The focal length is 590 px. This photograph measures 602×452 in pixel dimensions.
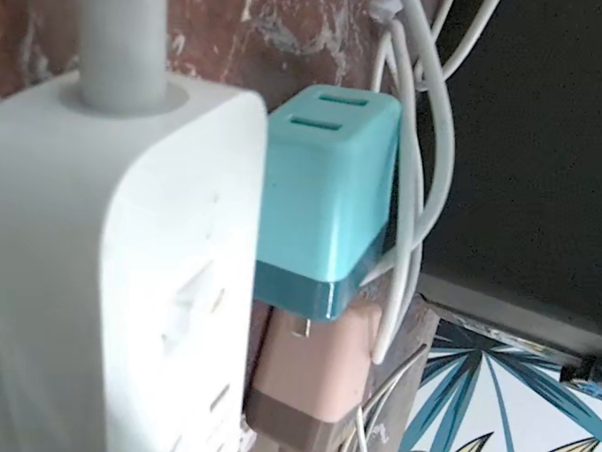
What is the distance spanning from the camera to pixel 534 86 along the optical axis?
30.0 cm

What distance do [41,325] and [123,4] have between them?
0.038 m

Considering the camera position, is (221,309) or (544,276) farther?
(544,276)

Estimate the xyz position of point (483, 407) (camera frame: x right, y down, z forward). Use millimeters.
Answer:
(183, 187, 779)

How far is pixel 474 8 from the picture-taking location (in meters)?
0.316

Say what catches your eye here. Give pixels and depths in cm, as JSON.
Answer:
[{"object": "white power strip", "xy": [106, 309], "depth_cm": 6.6}, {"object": "pink charger", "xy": [310, 383], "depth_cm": 19.2}]

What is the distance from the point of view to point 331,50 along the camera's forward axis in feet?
0.610

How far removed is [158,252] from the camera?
7.2 centimetres

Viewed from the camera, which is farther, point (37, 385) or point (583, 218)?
point (583, 218)

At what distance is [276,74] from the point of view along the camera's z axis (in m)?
0.153

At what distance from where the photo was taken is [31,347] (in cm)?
7.2

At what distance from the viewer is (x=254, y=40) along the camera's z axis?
0.137 m

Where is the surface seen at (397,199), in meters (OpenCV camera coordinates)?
(0.022, -0.007, 0.174)

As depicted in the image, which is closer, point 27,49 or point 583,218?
point 27,49

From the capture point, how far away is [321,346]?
191 millimetres

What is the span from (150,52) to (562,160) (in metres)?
0.249

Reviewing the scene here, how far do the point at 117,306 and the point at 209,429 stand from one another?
0.040m

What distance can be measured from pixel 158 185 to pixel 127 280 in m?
0.011
